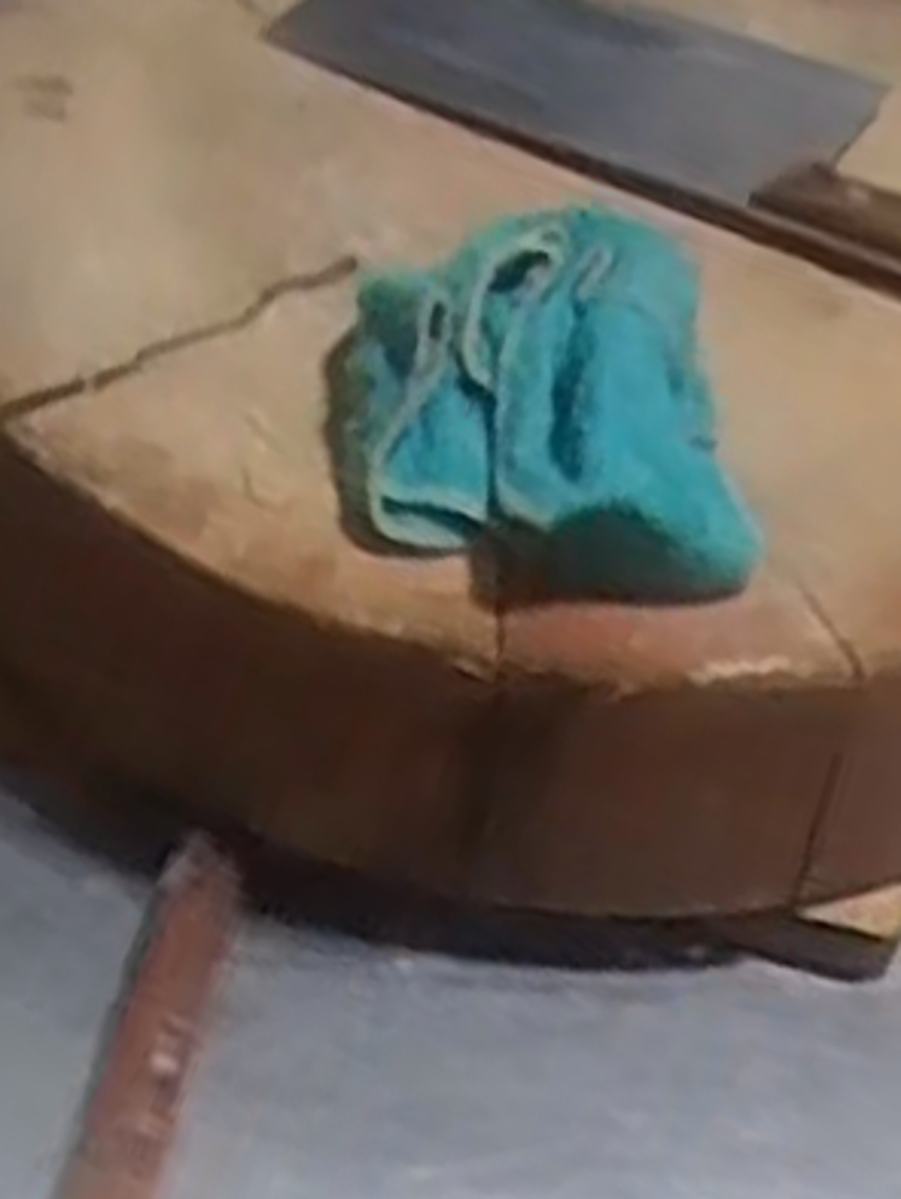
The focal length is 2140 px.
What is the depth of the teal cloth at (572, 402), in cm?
55.4
